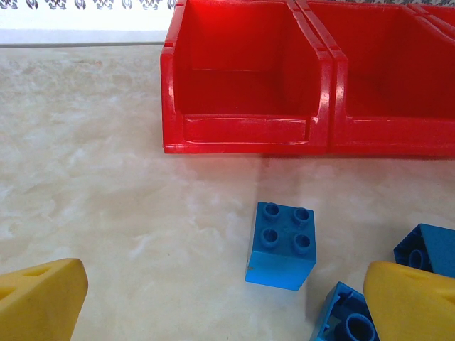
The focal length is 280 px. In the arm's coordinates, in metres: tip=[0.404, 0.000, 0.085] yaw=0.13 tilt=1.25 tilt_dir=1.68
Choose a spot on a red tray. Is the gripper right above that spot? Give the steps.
Red tray: at (245, 131)
Going straight down, the gripper lands at: (215, 337)
Offset right in the picture: about 0.016 m
Offset up in the picture: about 0.121 m
Picture right, in the arm's axes = (cos(yaw), sin(yaw)) = (cos(0.13), sin(0.13)) = (0.992, 0.130)
Picture up, in the arm's axes = (-sin(yaw), cos(yaw)) = (-0.130, 0.992)
Move = offset right * picture right + offset up * picture up = 0.016 * (0.992, 0.130) + 0.121 * (-0.130, 0.992) = (0.000, 0.122) m
Target = tip + move = (0.404, 0.000) + (0.000, 0.122) = (0.404, 0.122) m
Distance to move = sqrt(0.000^2 + 0.122^2) = 0.122 m
Lined up (within 0.02 m)? 0.122 >= 0.02, so no
